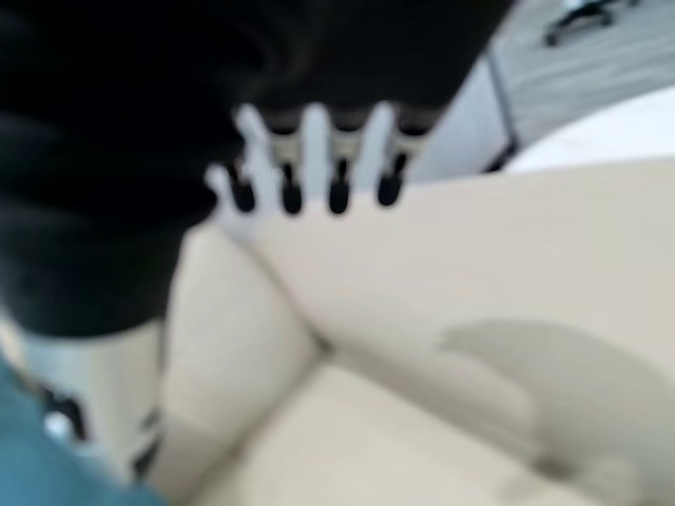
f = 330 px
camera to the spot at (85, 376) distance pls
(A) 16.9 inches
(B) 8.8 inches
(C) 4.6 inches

(C)

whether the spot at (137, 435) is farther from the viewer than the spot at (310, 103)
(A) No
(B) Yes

(B)

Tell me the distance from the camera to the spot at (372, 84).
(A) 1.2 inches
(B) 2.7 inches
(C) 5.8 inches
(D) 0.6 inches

(B)

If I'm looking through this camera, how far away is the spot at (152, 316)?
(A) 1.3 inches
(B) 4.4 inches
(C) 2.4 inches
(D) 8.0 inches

(B)

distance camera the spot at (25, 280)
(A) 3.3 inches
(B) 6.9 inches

(A)

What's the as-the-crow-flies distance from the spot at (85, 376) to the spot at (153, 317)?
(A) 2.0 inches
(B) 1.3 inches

(B)

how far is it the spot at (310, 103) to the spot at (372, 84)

0.5 inches

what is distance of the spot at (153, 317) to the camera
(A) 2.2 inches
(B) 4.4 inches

(B)

